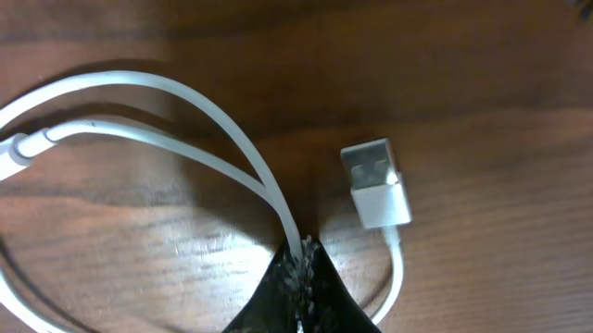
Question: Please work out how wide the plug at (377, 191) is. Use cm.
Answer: ~1.5 cm

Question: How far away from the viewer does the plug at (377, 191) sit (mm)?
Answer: ~88 mm

